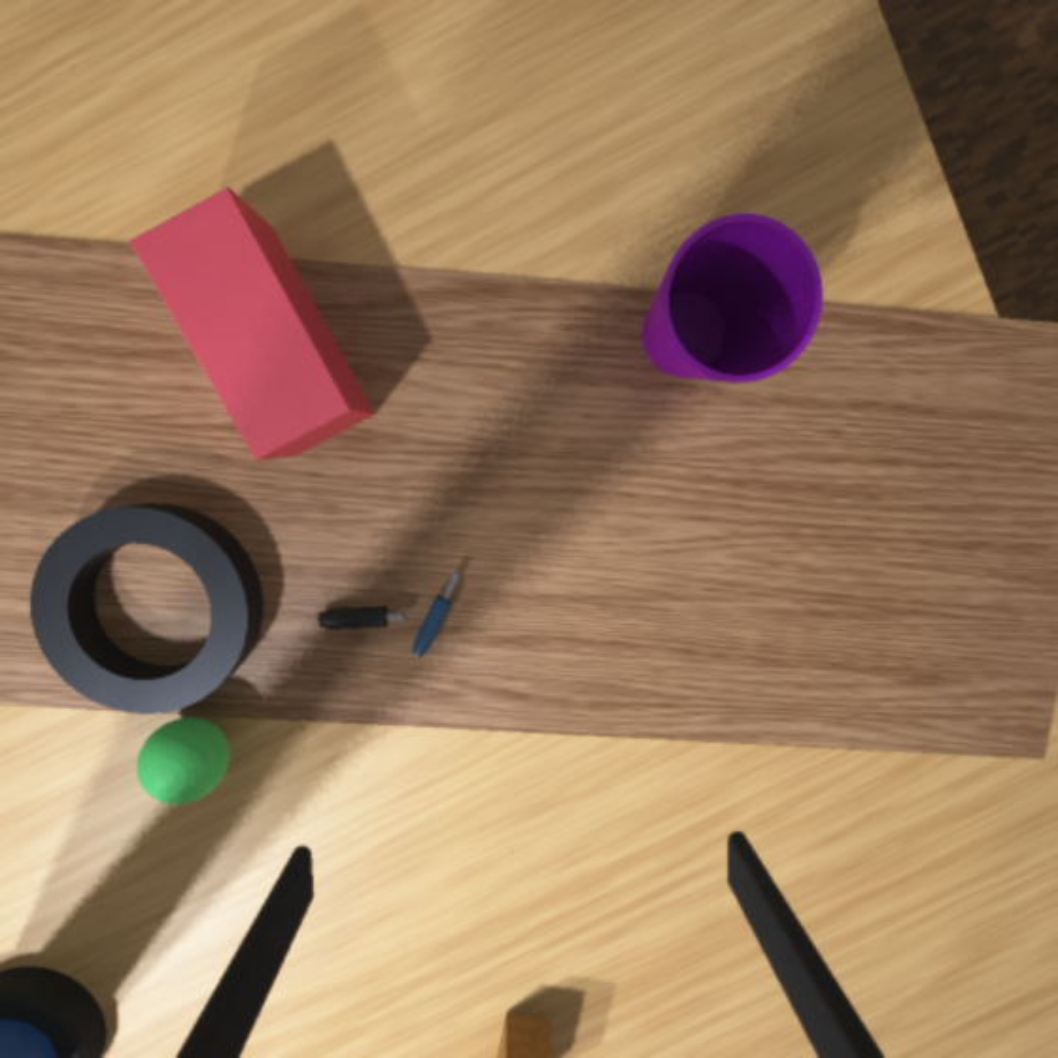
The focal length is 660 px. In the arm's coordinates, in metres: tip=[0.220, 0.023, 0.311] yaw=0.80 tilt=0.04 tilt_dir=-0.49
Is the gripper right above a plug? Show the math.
Plug: pixel (433, 618)
Going straight down, the gripper lands at: (509, 563)
Gap right in the image ≈ -0.044 m
Gap up in the image ≈ -0.029 m
Image right, in the arm's axes = (cos(yaw), sin(yaw)) = (cos(0.80), sin(0.80)) = (0.697, 0.717)
Image up, in the arm's axes = (-sin(yaw), cos(yaw)) = (-0.717, 0.697)
Move = gap right × image right + gap up × image up = -0.044 × (0.697, 0.717) + (-0.029) × (-0.717, 0.697) = (-0.010, -0.052) m
New position = tip + move = (0.220, 0.023) + (-0.010, -0.052) = (0.210, -0.029) m
Length of the move = √((-0.010)² + (-0.052)²) = 0.053 m
Lined up (within 0.02 m)? 0.053 ≥ 0.02, so no
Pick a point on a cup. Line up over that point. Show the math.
Cup: pixel (733, 303)
Going straight down, the gripper lands at: (509, 563)
Gap right in the image ≈ 0.121 m
Gap up in the image ≈ 0.141 m
Image right, in the arm's axes = (cos(yaw), sin(yaw)) = (cos(0.80), sin(0.80)) = (0.697, 0.717)
Image up, in the arm's axes = (-sin(yaw), cos(yaw)) = (-0.717, 0.697)
Move = gap right × image right + gap up × image up = 0.121 × (0.697, 0.717) + 0.141 × (-0.717, 0.697) = (-0.017, 0.185) m
New position = tip + move = (0.220, 0.023) + (-0.017, 0.185) = (0.203, 0.208) m
Length of the move = √((-0.017)² + 0.185²) = 0.186 m
Lined up already (within 0.02 m)? 0.186 ≥ 0.02, so no
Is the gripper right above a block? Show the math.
Block: pixel (252, 325)
Going straight down, the gripper lands at: (509, 563)
Gap right in the image ≈ -0.117 m
Gap up in the image ≈ 0.125 m
Image right, in the arm's axes = (cos(yaw), sin(yaw)) = (cos(0.80), sin(0.80)) = (0.697, 0.717)
Image up, in the arm's axes = (-sin(yaw), cos(yaw)) = (-0.717, 0.697)
Move = gap right × image right + gap up × image up = -0.117 × (0.697, 0.717) + 0.125 × (-0.717, 0.697) = (-0.171, 0.003) m
New position = tip + move = (0.220, 0.023) + (-0.171, 0.003) = (0.049, 0.026) m
Length of the move = √((-0.171)² + 0.003²) = 0.171 m
Lined up (within 0.02 m)? 0.171 ≥ 0.02, so no
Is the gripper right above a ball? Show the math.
Ball: pixel (182, 760)
Going straight down, the gripper lands at: (509, 563)
Gap right in the image ≈ -0.175 m
Gap up in the image ≈ -0.095 m
Image right, in the arm's axes = (cos(yaw), sin(yaw)) = (cos(0.80), sin(0.80)) = (0.697, 0.717)
Image up, in the arm's axes = (-sin(yaw), cos(yaw)) = (-0.717, 0.697)
Move = gap right × image right + gap up × image up = -0.175 × (0.697, 0.717) + (-0.095) × (-0.717, 0.697) = (-0.054, -0.192) m
New position = tip + move = (0.220, 0.023) + (-0.054, -0.192) = (0.166, -0.169) m
Length of the move = √((-0.054)² + (-0.192)²) = 0.199 m
Lined up (within 0.02 m)? 0.199 ≥ 0.02, so no
